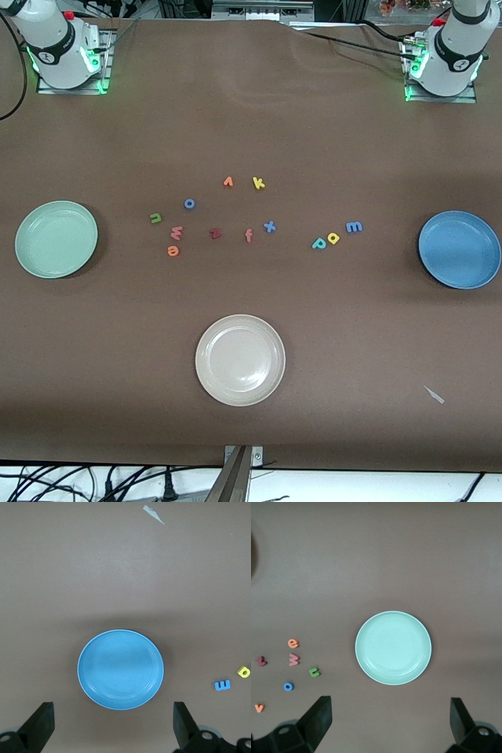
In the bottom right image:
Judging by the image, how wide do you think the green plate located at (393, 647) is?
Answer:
around 20.0 cm
